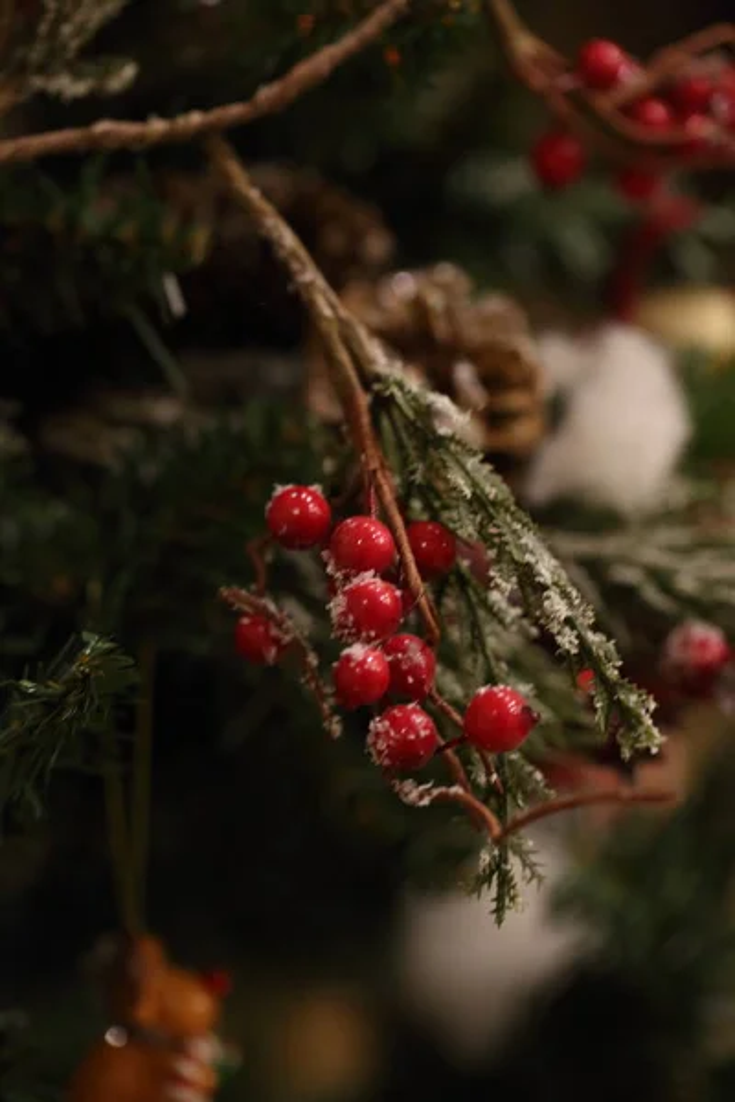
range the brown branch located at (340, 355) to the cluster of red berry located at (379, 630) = 57 mm
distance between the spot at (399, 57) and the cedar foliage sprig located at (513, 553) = 122 mm
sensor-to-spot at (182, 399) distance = 413 mm
